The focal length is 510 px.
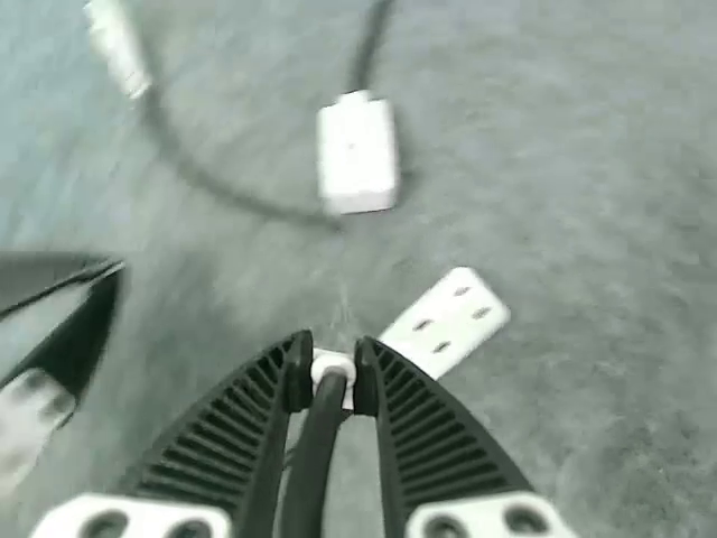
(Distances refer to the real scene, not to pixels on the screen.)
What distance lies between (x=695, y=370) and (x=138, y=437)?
24.6 centimetres

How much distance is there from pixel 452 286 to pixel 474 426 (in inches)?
5.63

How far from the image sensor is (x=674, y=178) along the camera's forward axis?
0.234 m

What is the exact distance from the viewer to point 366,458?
8.75 inches

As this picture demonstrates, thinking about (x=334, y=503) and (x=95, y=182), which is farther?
(x=95, y=182)

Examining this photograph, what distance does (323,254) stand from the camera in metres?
0.243

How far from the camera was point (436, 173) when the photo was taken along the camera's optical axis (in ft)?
0.809

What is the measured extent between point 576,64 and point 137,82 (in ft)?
0.743

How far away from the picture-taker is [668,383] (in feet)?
0.708

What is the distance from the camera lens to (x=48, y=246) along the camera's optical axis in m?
0.258

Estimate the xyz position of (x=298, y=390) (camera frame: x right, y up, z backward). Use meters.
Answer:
(-0.012, -0.028, -0.114)

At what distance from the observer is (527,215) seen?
0.238 metres

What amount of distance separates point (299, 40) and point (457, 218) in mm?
126

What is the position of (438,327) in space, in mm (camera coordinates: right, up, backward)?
(39, -29, -231)

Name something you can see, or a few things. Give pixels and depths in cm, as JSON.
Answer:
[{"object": "white outlet strip", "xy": [445, 319], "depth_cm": 23.1}, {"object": "small white outlet block", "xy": [356, 152], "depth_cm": 22.5}, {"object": "white two-prong plug", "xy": [331, 371], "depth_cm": 12.3}]

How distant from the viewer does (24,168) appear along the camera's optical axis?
27.0 cm
